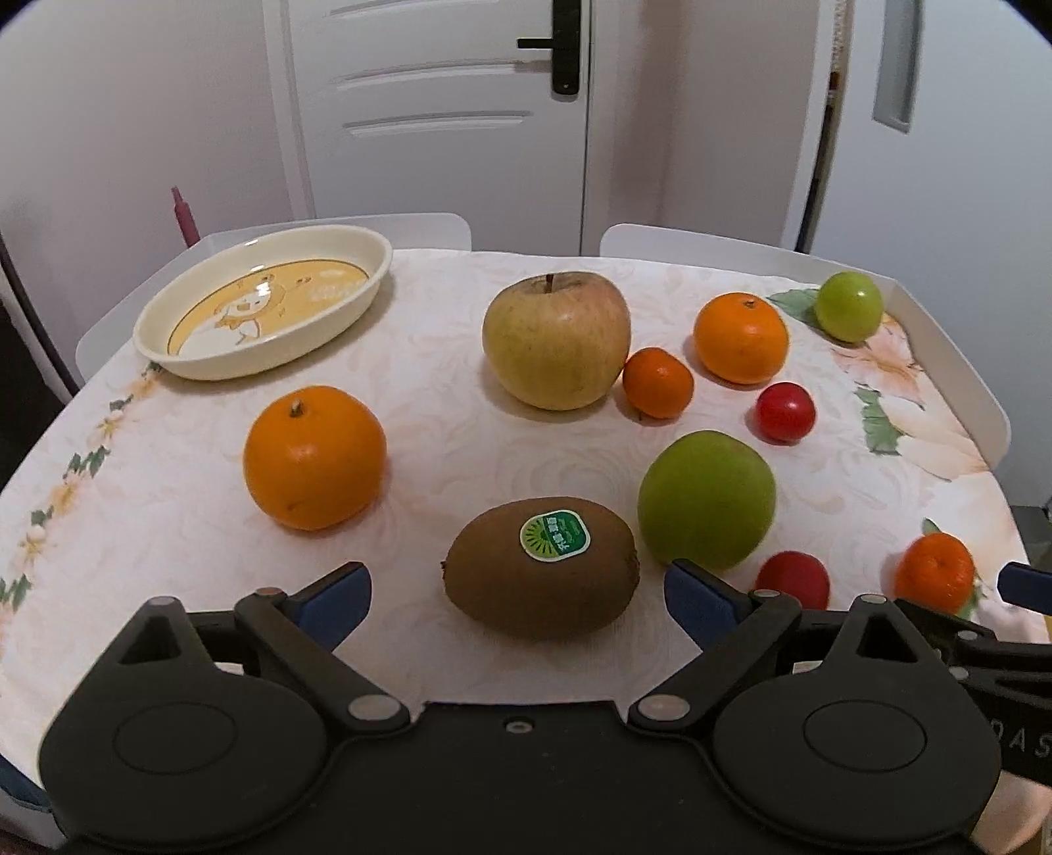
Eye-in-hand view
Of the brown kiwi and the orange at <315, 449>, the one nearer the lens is the brown kiwi.
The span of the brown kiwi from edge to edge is 4.5 cm.
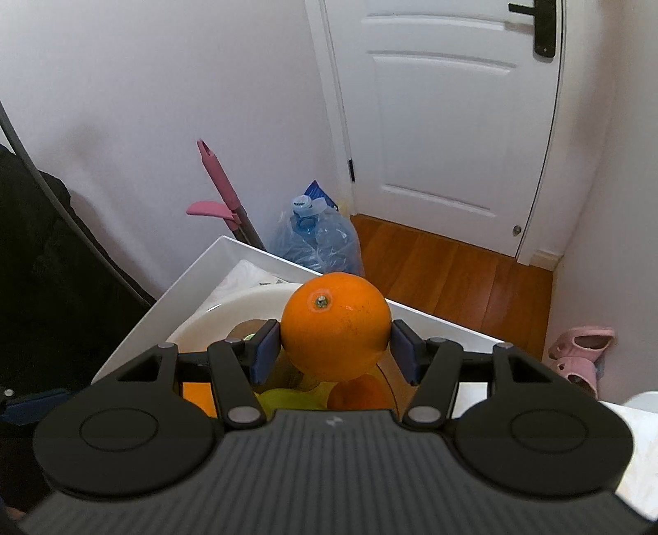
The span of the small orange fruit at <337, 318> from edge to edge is 4.6 cm.
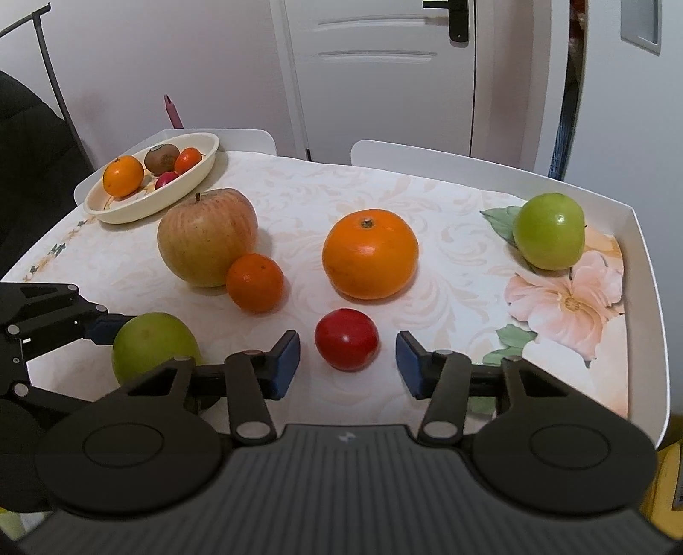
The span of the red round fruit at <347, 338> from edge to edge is 3.2 cm.
